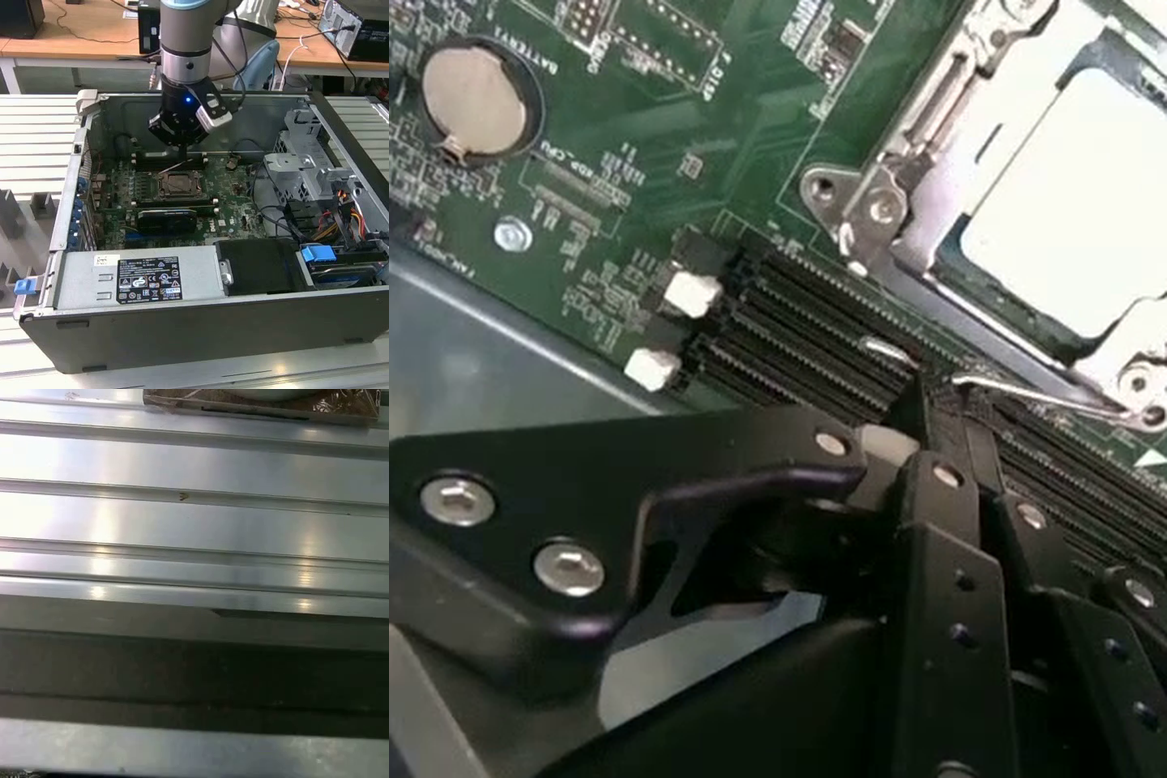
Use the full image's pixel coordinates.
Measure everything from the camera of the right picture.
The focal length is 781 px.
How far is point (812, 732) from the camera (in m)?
0.07
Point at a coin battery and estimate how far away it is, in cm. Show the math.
Pixel: (476, 96)
Edges: (426, 120), (530, 74)
Span in pixels = sqrt((530 - 426)^2 + (120 - 74)^2) = 114 px
Physical span: about 2.3 cm
Distance from the camera = focal length * physical span / span in pixels = 781 * 2.3 / 114 = 15.8 cm
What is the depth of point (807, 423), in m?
0.11
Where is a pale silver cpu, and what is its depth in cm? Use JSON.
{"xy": [1099, 190], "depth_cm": 15.3}
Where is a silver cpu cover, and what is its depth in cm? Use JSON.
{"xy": [921, 171], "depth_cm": 15.5}
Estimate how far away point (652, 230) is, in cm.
16.9
